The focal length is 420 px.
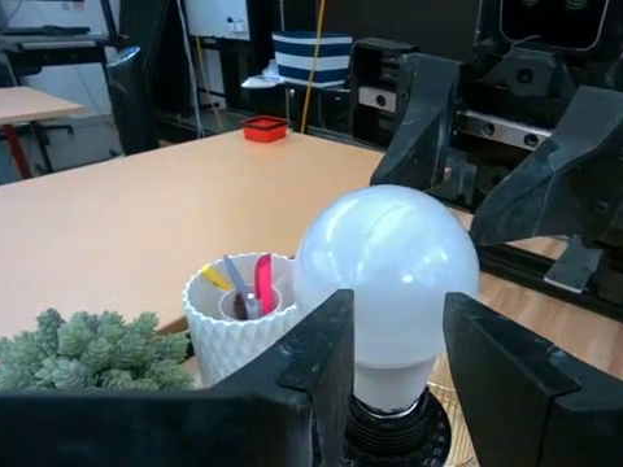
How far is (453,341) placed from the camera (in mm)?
91

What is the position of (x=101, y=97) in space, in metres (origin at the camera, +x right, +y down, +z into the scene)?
(-1.592, -1.037, 3.366)

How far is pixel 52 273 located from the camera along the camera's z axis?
68.5cm

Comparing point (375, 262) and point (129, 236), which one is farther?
point (129, 236)

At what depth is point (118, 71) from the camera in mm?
1675

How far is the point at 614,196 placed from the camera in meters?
0.148

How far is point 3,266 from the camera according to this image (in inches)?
27.78

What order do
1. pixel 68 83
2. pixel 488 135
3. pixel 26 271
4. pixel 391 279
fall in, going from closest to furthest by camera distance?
pixel 391 279, pixel 488 135, pixel 26 271, pixel 68 83

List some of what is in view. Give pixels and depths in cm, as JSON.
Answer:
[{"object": "whitish pear-shaped lightbulb", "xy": [386, 288], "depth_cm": 13.0}]

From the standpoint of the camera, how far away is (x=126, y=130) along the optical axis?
170.7 centimetres

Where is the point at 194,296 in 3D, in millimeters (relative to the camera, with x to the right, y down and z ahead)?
(-112, 61, 417)

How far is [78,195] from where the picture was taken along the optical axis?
3.219 ft

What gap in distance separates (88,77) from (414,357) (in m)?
3.739

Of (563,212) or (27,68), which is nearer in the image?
(563,212)

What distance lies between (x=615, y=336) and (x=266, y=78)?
2.468 meters

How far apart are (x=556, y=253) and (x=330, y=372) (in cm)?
72.4

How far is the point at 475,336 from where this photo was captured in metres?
0.077

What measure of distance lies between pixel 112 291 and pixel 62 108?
1.636 meters
